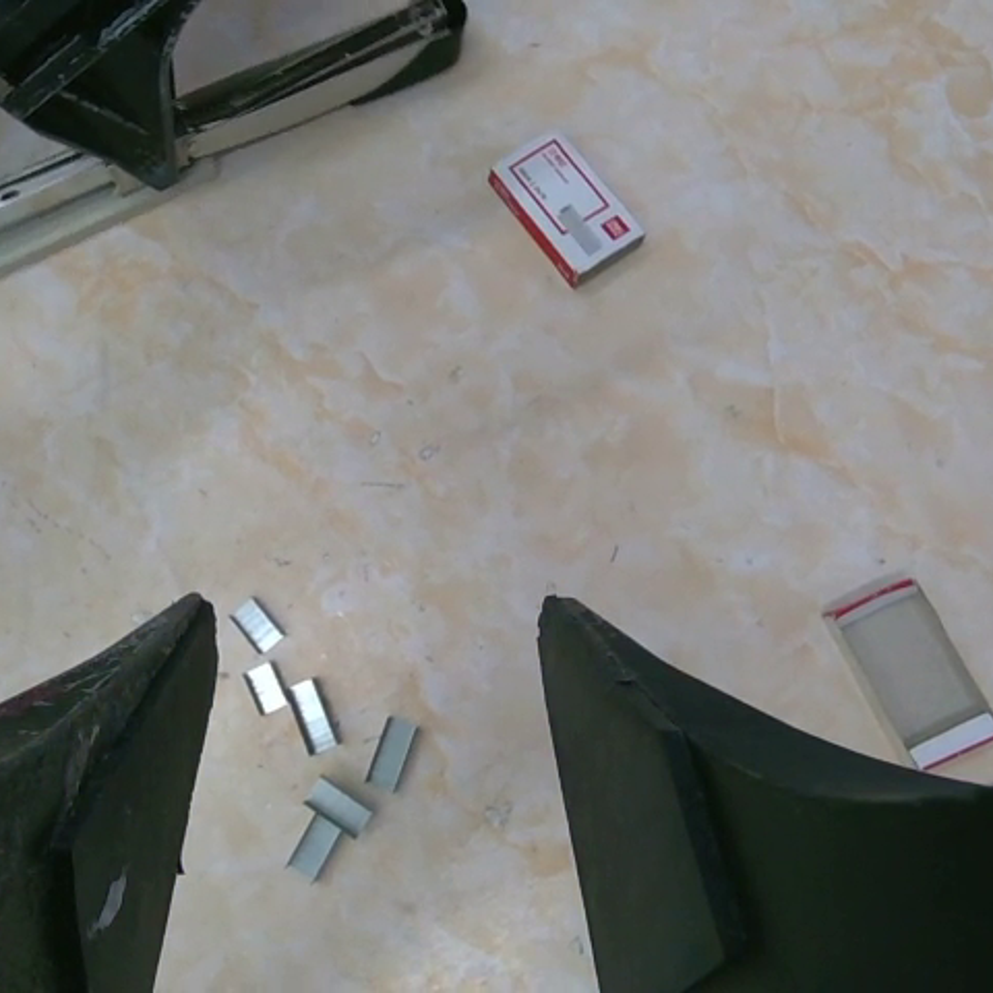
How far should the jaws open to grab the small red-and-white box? 0.041 metres.
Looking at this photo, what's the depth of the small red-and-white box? 0.370 metres.
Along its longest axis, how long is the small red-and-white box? 0.067 metres.
